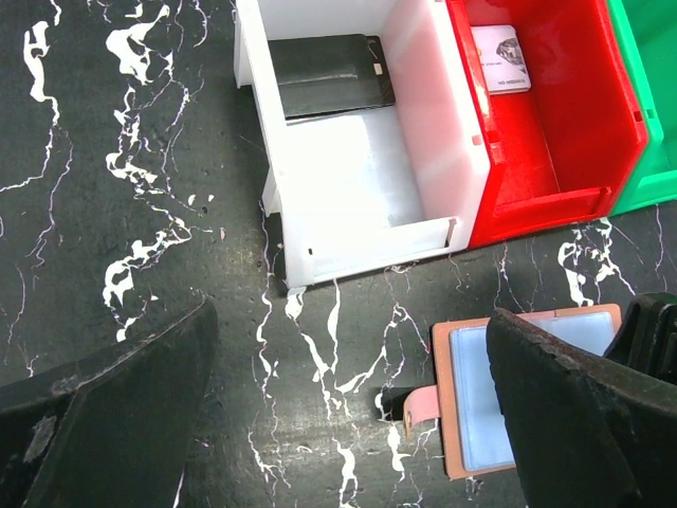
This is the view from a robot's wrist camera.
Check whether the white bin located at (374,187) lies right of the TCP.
yep
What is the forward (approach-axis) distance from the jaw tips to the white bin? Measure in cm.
roughly 16.1 centimetres
